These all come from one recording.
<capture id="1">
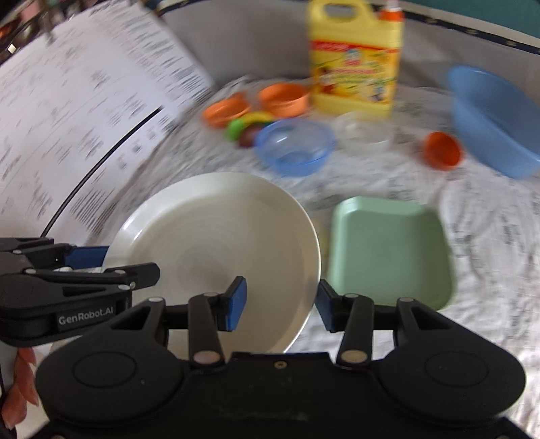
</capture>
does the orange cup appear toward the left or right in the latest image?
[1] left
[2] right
2
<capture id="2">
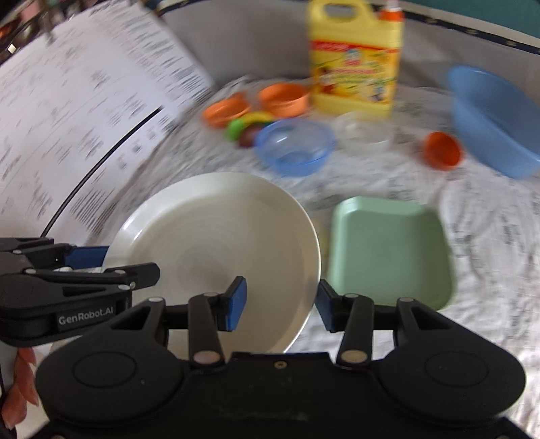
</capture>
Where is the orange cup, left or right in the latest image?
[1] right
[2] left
1
